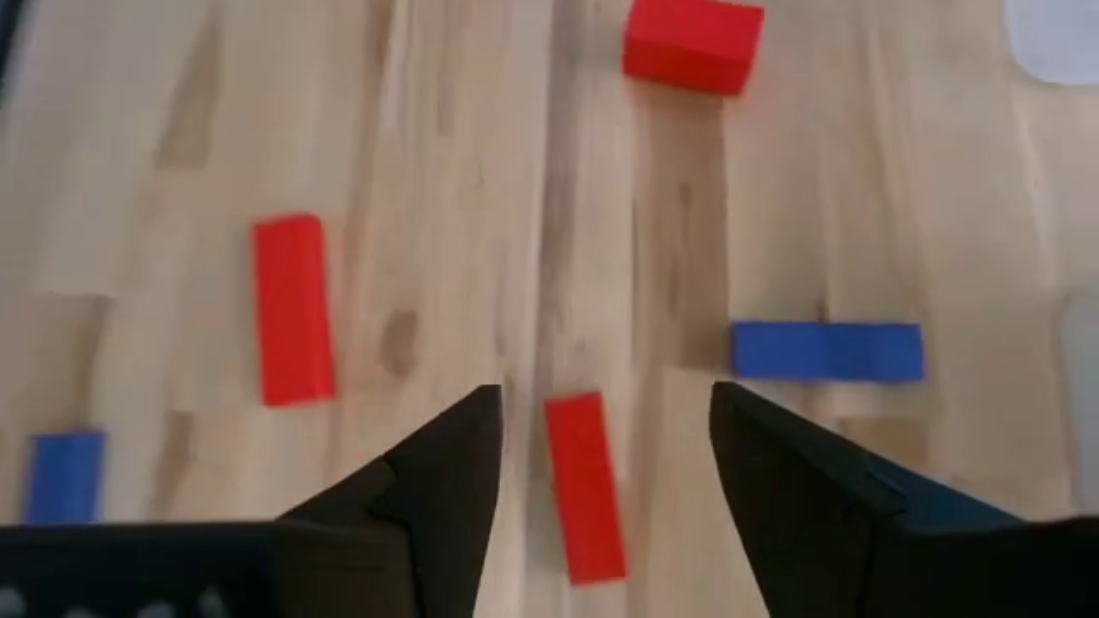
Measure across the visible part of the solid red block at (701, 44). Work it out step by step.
Physical size ≈ 5.7 cm
Opposite edges: (627, 34), (755, 52)
Apparent size = √((755 - 627)² + (52 - 34)²) = 129 px
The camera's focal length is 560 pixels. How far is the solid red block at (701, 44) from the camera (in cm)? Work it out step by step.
Distance = focal length × physical size / apparent size = 560 × 5.7 / 129 = 24.7 cm
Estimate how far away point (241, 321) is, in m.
0.27
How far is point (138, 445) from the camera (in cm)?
26.0
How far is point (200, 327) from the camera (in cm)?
27.0
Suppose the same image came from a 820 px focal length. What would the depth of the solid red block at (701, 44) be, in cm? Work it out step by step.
Distance = focal length × physical size / apparent size = 820 × 5.7 / 129 = 36.2 cm
